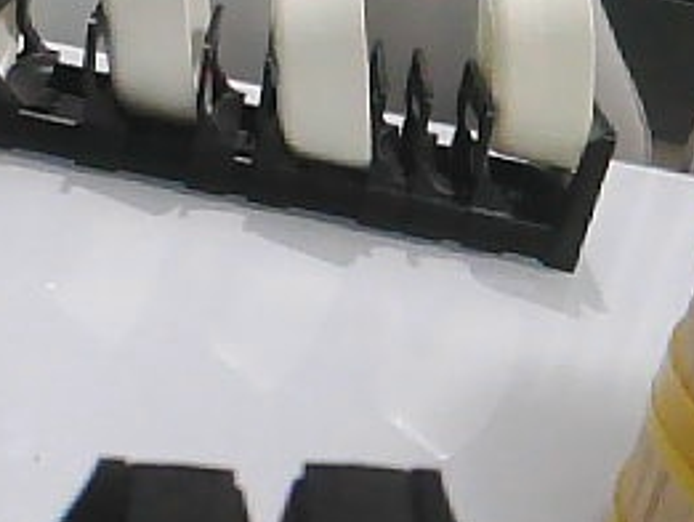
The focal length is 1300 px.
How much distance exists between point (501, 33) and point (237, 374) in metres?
0.264

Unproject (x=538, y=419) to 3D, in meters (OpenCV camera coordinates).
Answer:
(0.081, 0.067, 0.559)

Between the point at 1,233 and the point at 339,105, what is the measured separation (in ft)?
0.625

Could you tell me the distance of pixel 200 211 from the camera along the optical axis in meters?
0.679

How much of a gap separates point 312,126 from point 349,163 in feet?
0.100

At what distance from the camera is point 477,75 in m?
0.760

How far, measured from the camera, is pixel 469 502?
0.487m

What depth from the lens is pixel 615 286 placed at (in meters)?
0.718

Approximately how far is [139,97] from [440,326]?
211 mm

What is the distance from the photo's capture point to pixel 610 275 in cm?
73.3

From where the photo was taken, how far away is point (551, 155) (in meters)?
0.717

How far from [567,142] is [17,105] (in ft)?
0.967

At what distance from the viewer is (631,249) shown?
2.548 ft

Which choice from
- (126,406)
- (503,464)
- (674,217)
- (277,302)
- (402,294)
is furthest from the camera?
(674,217)

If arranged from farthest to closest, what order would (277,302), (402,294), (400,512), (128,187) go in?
(128,187)
(402,294)
(277,302)
(400,512)

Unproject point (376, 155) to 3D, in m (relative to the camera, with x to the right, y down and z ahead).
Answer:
(0.016, -0.059, 0.736)

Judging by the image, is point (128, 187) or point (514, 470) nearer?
point (514, 470)

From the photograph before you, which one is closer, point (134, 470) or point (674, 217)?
point (134, 470)

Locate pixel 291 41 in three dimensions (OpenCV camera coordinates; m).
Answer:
(-0.029, -0.115, 0.681)

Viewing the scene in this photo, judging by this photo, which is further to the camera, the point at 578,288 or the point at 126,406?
the point at 578,288

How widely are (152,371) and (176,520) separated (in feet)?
1.374

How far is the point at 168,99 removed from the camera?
69.8 cm

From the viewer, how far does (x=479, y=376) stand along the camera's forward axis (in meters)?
0.582
